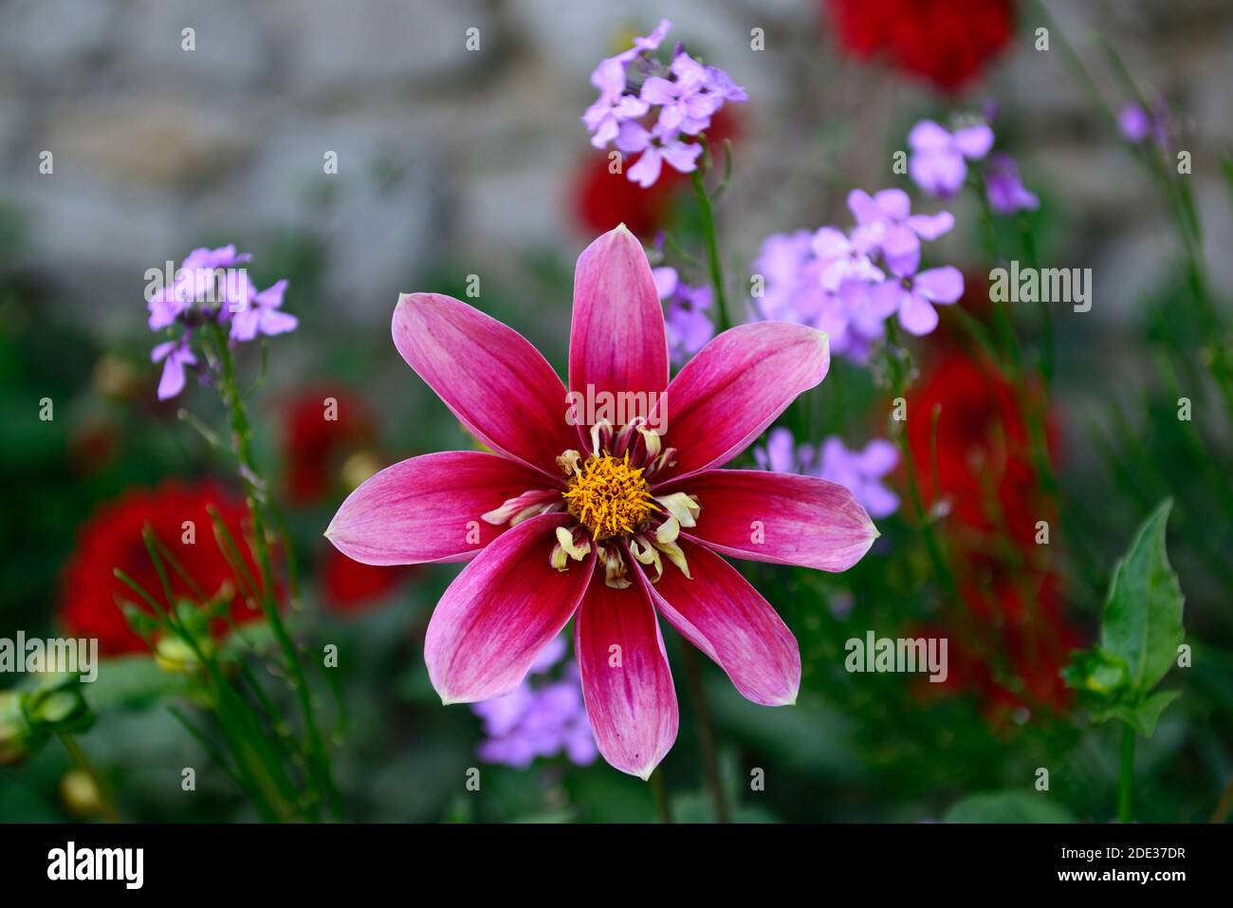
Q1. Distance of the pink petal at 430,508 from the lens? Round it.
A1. Judging by eye, the pink petal at 430,508 is 13 inches from the camera.

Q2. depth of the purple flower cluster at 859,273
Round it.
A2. The camera sees the purple flower cluster at 859,273 at a depth of 14 inches.

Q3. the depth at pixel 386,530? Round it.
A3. The photo places pixel 386,530 at a depth of 13 inches.

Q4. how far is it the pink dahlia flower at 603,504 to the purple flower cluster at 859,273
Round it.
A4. The Euclidean distance from the pink dahlia flower at 603,504 to the purple flower cluster at 859,273 measures 3 inches.

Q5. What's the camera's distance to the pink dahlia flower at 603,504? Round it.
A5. The camera is separated from the pink dahlia flower at 603,504 by 13 inches.

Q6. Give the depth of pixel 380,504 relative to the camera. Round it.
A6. From the lens, pixel 380,504 is about 13 inches away.

